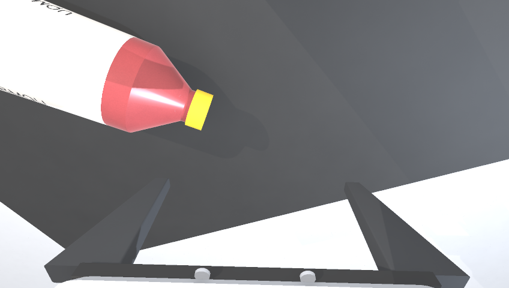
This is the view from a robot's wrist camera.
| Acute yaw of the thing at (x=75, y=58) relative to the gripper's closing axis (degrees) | 22 |
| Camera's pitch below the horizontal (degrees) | 55 |
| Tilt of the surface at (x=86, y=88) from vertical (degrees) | 80 |
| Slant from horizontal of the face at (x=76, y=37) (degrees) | 58 |
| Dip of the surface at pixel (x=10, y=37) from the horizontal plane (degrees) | 35 |
